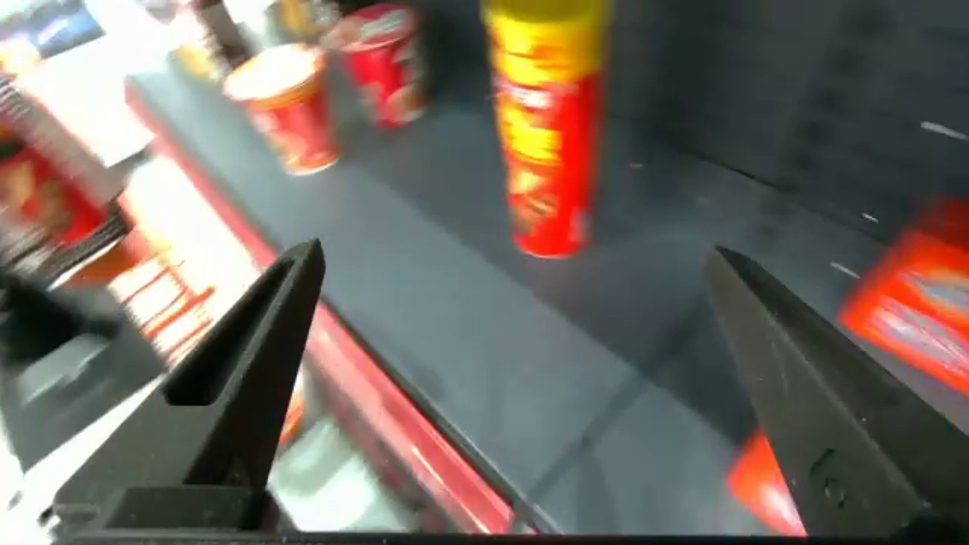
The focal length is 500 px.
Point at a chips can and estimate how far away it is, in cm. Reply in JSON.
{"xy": [374, 35], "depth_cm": 48.1}
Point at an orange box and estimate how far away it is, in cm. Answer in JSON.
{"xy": [906, 309], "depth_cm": 30.8}
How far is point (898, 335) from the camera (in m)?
0.323
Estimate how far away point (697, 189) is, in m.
0.427
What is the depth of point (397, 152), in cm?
52.7
